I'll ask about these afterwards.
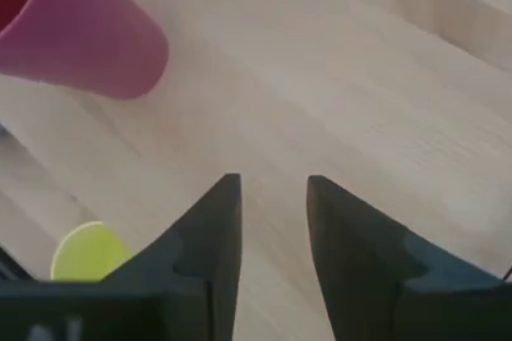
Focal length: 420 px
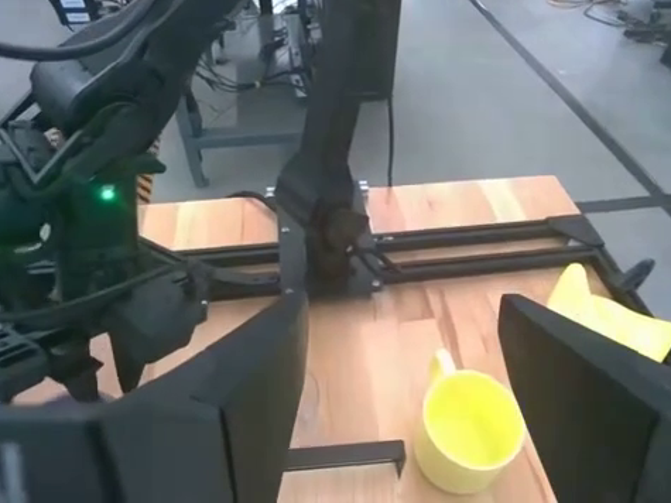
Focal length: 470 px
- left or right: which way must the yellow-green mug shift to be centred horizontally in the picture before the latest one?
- Right.
